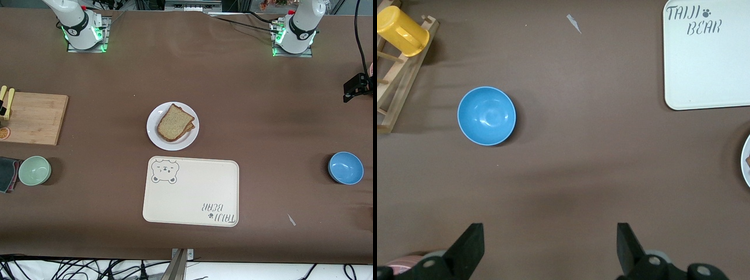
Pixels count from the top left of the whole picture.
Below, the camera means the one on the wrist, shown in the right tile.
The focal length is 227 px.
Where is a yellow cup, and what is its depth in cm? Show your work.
Pixel: (400, 30)
Edge pixels: (391, 43), (411, 18)
Apparent size = sqrt((411 - 391)^2 + (43 - 18)^2) = 32 px
Physical size: about 6.6 cm
Distance from the camera = focal length * physical size / apparent size = 227 * 6.6 / 32 = 46.8 cm
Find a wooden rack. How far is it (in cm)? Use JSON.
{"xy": [394, 87], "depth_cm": 55.2}
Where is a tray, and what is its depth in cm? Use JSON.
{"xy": [703, 87], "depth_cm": 55.1}
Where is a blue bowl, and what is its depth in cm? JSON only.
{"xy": [487, 115], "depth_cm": 55.0}
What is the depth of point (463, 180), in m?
0.579
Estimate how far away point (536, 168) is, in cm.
57.4
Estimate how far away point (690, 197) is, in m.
0.578
